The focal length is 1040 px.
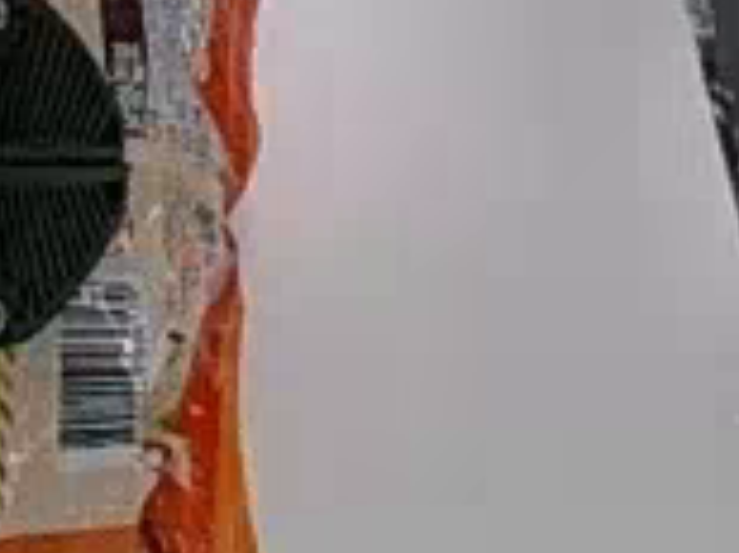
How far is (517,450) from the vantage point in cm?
35.9

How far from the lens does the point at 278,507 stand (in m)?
0.296

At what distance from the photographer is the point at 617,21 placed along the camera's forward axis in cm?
47.6

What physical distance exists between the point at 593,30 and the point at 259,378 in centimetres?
25.2

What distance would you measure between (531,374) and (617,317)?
0.196 feet

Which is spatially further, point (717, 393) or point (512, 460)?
point (717, 393)

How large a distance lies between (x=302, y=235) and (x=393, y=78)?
0.079 meters

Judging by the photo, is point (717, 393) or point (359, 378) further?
point (717, 393)

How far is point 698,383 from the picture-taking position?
435 mm

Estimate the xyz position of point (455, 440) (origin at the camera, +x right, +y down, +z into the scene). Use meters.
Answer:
(0.028, 0.052, 0.342)

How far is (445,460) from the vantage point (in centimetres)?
33.8

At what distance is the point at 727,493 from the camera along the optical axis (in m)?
0.427

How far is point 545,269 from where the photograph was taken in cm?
39.5

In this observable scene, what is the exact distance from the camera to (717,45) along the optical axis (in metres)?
2.126

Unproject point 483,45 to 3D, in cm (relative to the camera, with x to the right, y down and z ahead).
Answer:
(4.6, -9.3, 40.9)

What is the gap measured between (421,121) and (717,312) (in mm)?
176
